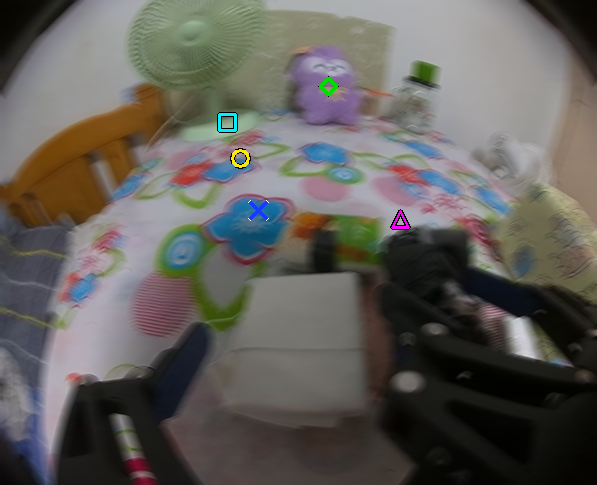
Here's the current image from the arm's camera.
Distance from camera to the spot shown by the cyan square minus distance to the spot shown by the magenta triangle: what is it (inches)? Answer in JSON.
{"value_in": 5.8}
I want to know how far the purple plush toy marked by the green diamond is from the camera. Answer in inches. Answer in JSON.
{"value_in": 13.9}
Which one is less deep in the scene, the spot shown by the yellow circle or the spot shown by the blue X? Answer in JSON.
{"value": "spot shown by the blue X"}
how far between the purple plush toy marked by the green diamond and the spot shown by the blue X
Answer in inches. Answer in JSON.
{"value_in": 13.3}
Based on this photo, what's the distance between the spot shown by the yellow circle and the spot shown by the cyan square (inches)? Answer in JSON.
{"value_in": 5.7}
